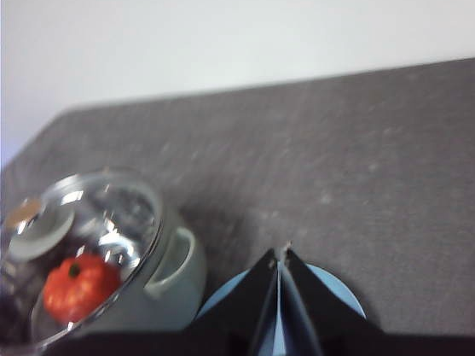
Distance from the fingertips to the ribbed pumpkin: 35.3 cm.
